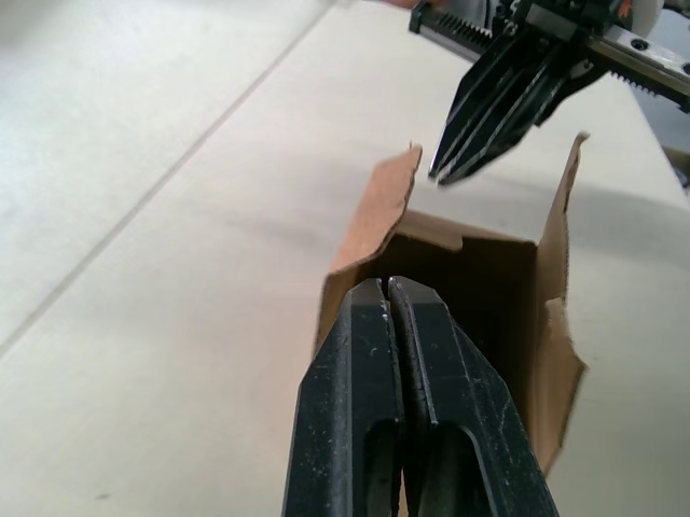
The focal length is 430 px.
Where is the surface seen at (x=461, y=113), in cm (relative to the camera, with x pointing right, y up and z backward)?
(4.1, 5.0, -15.1)

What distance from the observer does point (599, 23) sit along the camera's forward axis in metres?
0.15

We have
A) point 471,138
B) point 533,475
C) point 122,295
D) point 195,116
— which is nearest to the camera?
point 533,475

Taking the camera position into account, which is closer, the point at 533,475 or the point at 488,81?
the point at 533,475

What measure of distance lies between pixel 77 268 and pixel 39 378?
60 millimetres

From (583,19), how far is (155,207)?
224 millimetres

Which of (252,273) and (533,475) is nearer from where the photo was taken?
(533,475)

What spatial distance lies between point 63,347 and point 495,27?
0.23m

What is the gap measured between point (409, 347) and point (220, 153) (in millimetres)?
253

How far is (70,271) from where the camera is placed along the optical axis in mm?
210

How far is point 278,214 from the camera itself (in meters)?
0.25

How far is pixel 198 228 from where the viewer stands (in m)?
0.24

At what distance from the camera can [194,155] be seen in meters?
0.28

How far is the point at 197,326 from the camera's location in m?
0.20

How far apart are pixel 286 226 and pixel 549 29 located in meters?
0.16

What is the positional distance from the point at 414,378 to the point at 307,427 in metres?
0.02

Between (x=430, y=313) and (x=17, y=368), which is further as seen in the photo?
(x=17, y=368)

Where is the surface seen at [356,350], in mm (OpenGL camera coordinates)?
(2, -14, -63)

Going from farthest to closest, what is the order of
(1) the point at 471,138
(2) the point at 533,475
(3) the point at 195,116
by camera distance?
(3) the point at 195,116 → (1) the point at 471,138 → (2) the point at 533,475

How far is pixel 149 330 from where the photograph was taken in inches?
7.61

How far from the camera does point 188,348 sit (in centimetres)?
18.8

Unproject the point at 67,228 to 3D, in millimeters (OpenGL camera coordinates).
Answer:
(-149, 15, -226)

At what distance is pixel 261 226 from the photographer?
24.4 centimetres
